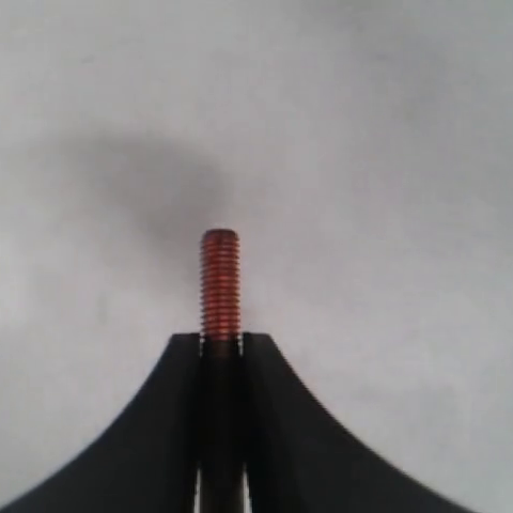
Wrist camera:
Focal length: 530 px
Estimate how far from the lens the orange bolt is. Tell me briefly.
The camera is separated from the orange bolt by 10.8 cm.

